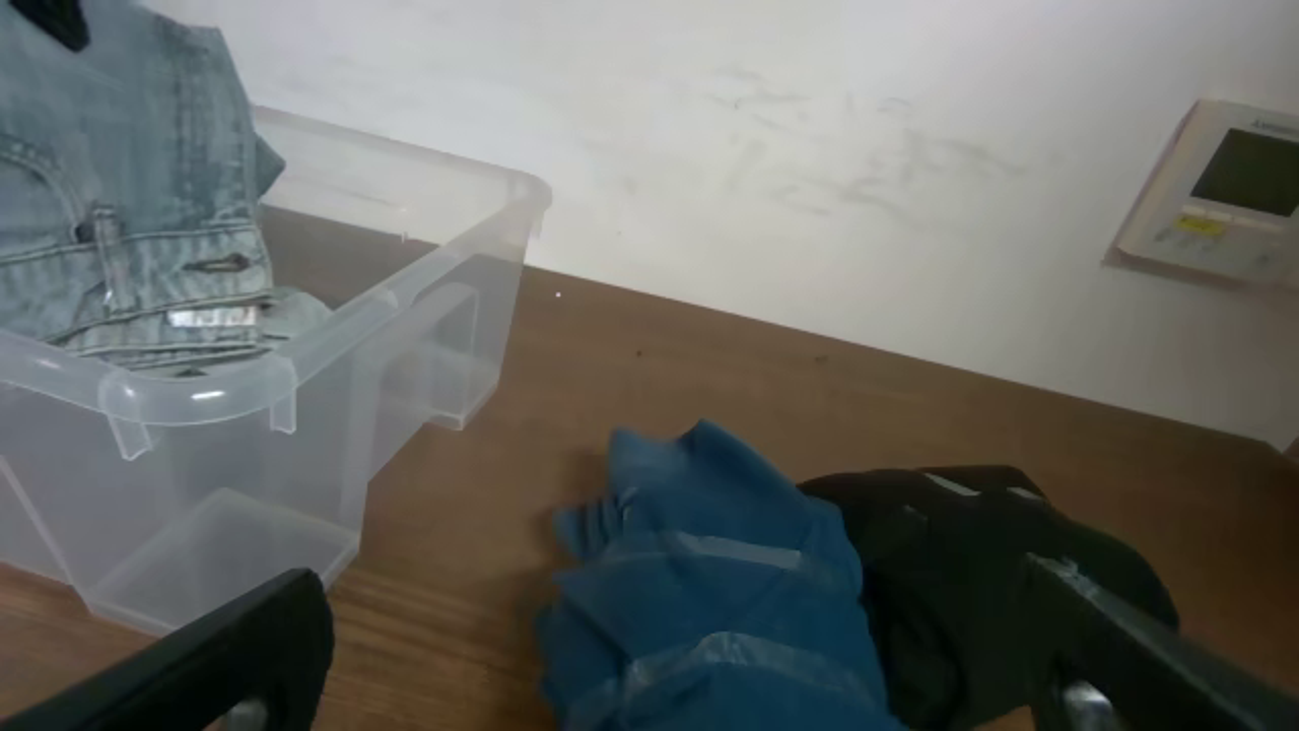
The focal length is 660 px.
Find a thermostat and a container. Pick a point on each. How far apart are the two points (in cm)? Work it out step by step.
Thermostat: at (1216, 193), depth ≈ 51.4 cm
Container: at (307, 346), depth ≈ 19.6 cm
Difference in the image plane ≈ 56.7 cm
Depth difference = 51.4 − 19.6 = 31.8 cm
Straight-line distance = √(difference in the image plane² + depth difference²) = √(56.7² + 31.8²) = 65.0 cm
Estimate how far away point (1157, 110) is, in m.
0.501
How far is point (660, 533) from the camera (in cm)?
27.0
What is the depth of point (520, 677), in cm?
26.6
